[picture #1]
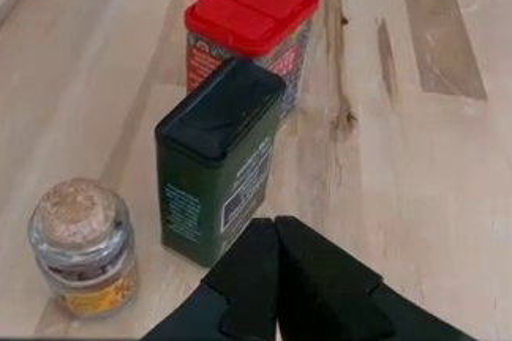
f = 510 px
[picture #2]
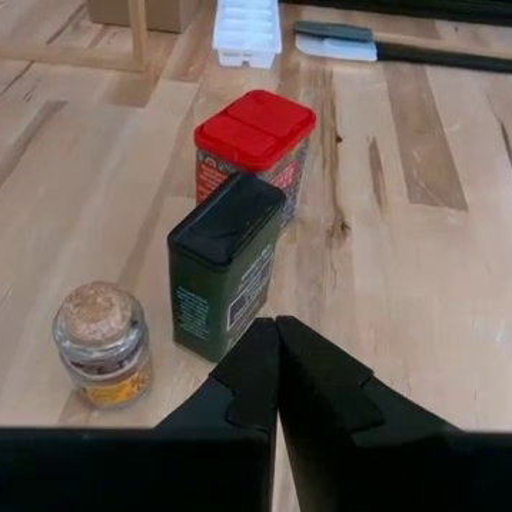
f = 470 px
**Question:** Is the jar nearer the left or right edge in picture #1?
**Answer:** left

